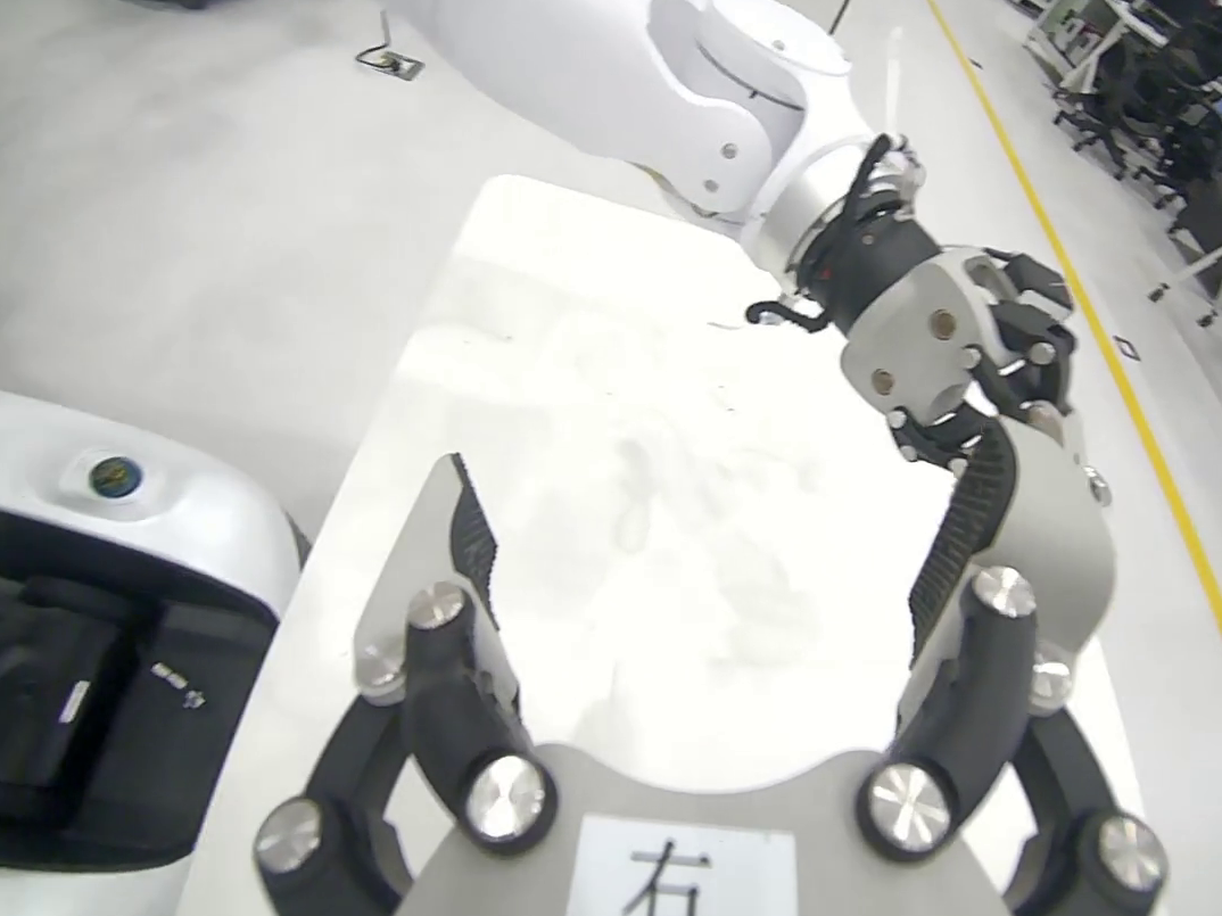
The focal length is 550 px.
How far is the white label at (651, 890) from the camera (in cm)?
5.6
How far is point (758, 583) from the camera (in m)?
0.384
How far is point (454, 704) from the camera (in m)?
0.068
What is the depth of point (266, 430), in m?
1.005
